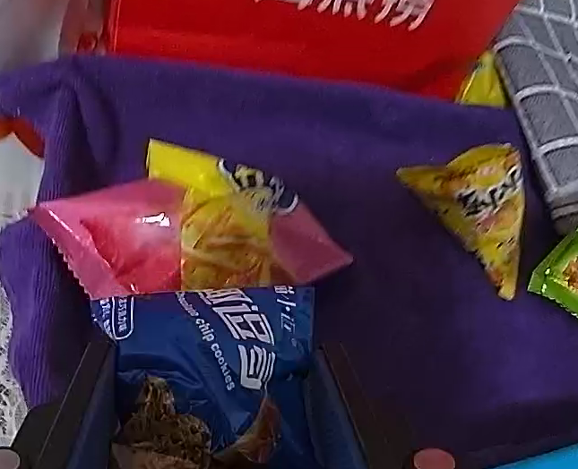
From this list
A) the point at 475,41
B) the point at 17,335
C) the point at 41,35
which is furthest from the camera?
the point at 475,41

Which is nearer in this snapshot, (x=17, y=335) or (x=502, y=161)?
(x=17, y=335)

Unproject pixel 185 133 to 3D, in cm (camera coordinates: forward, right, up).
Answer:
(27.2, -5.2, 5.1)

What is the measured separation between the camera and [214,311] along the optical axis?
0.387ft

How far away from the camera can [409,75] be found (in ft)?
1.020

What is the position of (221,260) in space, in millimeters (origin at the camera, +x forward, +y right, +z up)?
(196, -24, -9)

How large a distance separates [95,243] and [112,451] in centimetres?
10.3

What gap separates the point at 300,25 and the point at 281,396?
20.9cm

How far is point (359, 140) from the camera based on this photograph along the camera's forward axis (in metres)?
0.308

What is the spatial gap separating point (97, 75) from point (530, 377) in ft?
0.891

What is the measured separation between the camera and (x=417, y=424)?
23.7 centimetres

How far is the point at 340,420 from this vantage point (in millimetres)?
89

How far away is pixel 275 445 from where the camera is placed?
0.106 metres

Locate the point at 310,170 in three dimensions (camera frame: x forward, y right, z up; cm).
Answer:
(29.2, 1.2, 3.4)

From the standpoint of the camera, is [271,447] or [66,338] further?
[66,338]

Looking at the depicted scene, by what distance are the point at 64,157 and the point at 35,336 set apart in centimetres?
8.1

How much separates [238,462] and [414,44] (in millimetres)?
254

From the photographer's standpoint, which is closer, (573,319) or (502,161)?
(502,161)

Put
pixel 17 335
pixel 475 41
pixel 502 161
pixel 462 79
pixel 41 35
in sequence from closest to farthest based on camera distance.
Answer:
1. pixel 17 335
2. pixel 41 35
3. pixel 502 161
4. pixel 475 41
5. pixel 462 79

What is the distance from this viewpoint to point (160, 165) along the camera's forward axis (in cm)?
22.6

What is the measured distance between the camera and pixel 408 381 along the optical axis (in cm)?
24.8

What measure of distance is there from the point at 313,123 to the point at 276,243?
11.0cm

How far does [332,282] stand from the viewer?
261 millimetres
